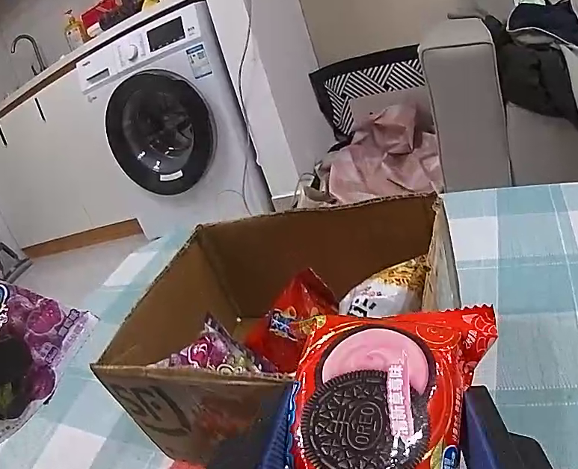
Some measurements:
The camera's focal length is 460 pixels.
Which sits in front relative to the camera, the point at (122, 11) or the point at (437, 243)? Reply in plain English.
The point at (437, 243), it seems.

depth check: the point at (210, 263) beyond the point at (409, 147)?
Nope

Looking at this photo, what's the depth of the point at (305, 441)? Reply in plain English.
The point at (305, 441) sits about 10 cm away.

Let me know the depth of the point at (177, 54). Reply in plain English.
Its depth is about 166 cm.

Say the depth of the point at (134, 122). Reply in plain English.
188 cm, roughly.

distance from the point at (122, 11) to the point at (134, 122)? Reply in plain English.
It comes to 55 cm.

